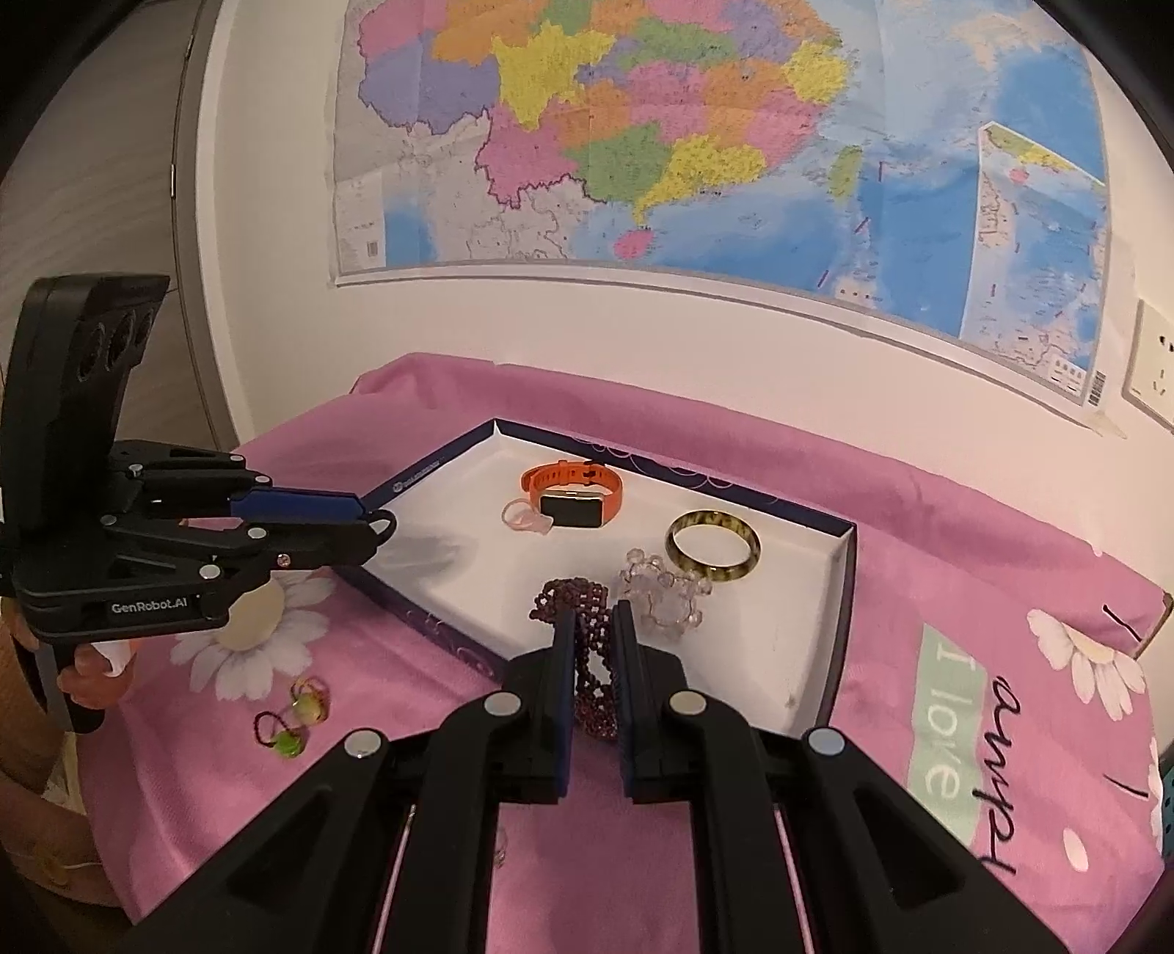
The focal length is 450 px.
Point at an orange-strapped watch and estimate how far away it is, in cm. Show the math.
Position in the image: (572, 508)
Endpoints: (524, 492), (622, 495)
Size in pixels = sqrt((622 - 524)^2 + (495 - 492)^2) = 98 px
Real size: about 6.7 cm
Distance = focal length * real size / size in pixels = 450 * 6.7 / 98 = 30.8 cm
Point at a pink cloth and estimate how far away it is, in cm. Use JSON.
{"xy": [596, 872], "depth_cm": 13.1}
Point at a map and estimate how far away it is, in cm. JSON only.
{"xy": [536, 164], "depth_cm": 33.3}
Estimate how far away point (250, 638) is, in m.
0.21
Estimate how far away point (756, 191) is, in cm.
26.3
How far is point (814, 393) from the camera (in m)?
0.33
